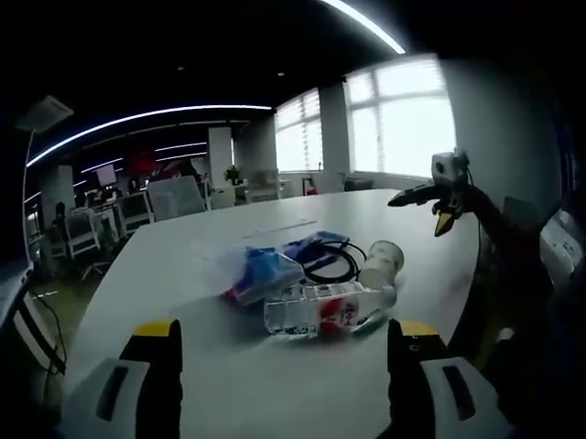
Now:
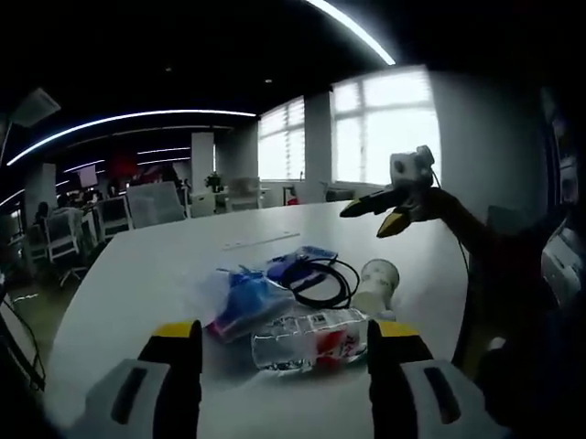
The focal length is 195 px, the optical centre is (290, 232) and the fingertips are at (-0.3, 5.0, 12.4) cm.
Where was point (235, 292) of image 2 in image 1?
[251, 263]
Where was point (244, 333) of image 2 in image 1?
[258, 298]
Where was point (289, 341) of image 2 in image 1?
[297, 307]
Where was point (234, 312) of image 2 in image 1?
[250, 280]
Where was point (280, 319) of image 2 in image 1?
[289, 288]
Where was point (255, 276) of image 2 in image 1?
[268, 250]
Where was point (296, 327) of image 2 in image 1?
[303, 295]
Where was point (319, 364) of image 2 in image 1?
[322, 330]
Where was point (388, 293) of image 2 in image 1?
[391, 270]
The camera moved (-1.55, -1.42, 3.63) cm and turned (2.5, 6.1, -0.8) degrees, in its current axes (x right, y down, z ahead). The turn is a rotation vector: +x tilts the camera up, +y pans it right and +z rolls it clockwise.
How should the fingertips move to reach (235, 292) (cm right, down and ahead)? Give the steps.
Same point in image 1: (251, 263)
Lens distortion: too large to triangulate
Depth: about 18.3 cm
Right of the camera: about -5.5 cm
Down from the camera: about 6.1 cm
Offset = (right, down, depth) - fingertips = (-5.5, 6.1, 18.3) - (-0.3, 5.0, 12.4) = (-5.2, 1.1, 5.9) cm
Between the fingers? no
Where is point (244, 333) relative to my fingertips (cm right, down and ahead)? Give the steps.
Same point in image 1: (258, 298)
Lens distortion: too large to triangulate
Depth: about 17.2 cm
Right of the camera: about -4.6 cm
Down from the camera: about 10.1 cm
Offset = (right, down, depth) - fingertips = (-4.6, 10.1, 17.2) - (-0.3, 5.0, 12.4) = (-4.3, 5.1, 4.8) cm
Between the fingers? no
